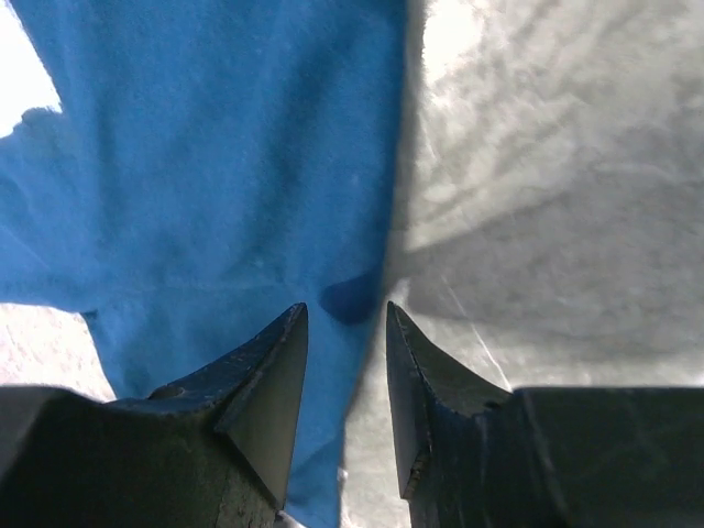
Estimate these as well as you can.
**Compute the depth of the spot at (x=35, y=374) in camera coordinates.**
41.3 centimeters.

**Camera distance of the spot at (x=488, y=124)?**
11.3 centimeters.

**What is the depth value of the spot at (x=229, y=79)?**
14.2 centimeters.

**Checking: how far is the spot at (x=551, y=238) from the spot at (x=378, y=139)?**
5.7 centimeters.

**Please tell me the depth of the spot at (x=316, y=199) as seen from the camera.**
14.9 centimeters.

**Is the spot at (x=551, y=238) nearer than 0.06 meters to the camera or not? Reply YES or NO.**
NO.

